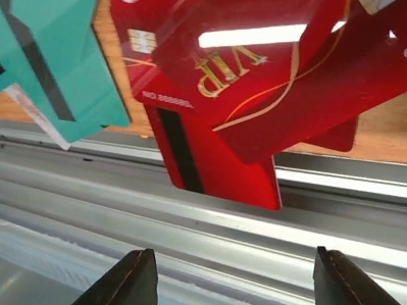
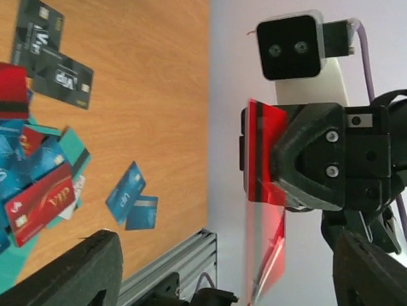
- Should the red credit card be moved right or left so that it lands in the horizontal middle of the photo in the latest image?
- right
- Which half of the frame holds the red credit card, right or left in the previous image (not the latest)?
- right
